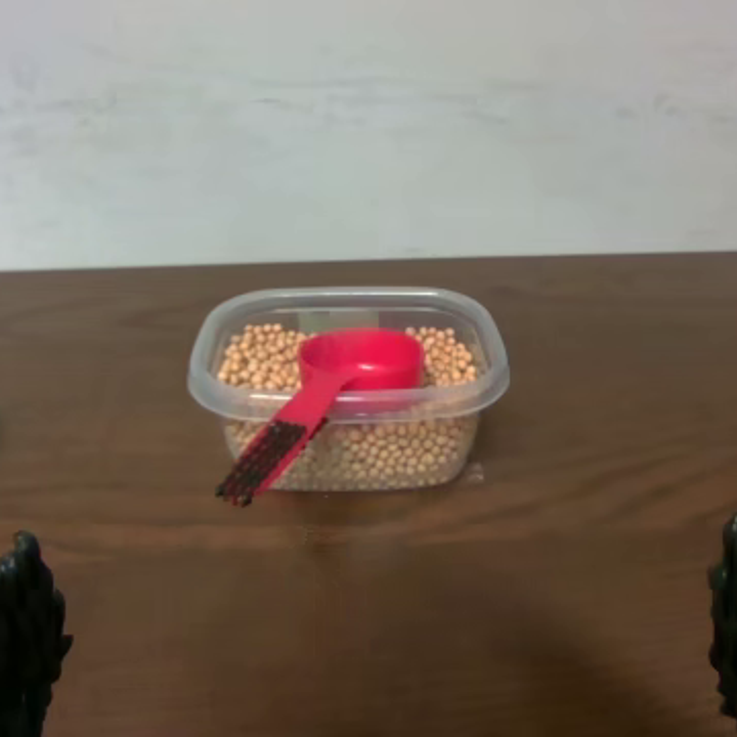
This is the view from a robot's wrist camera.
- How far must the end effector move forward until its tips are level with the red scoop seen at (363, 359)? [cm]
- Roughly 23.0 centimeters.
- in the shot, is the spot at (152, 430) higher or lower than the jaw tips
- Higher.
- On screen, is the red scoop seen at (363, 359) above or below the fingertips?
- Above.
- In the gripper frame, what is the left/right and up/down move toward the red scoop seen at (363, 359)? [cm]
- 0.6 centimeters left; 6.4 centimeters down.
